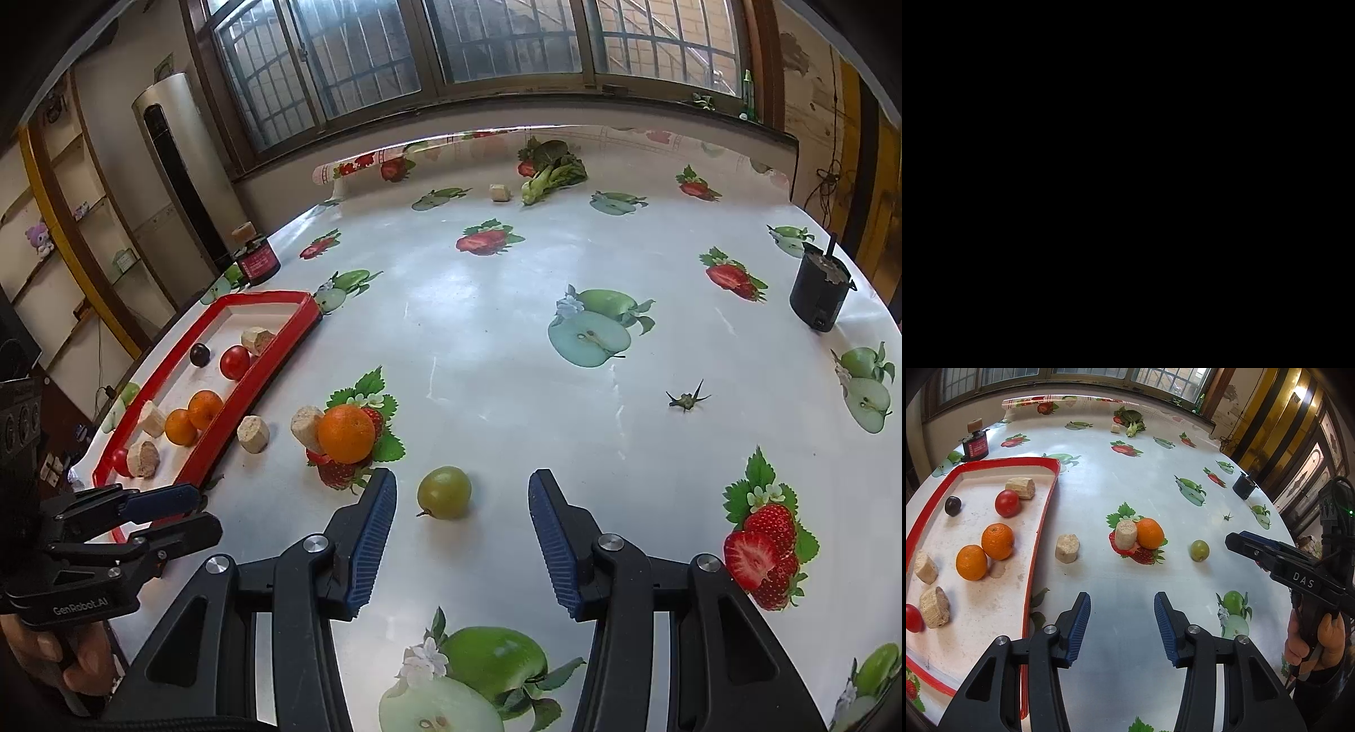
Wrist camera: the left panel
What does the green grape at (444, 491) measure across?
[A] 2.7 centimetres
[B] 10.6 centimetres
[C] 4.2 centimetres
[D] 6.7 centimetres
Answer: A
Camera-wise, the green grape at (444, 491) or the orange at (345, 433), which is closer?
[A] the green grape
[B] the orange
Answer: A
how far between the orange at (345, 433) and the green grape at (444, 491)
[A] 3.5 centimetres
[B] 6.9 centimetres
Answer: B
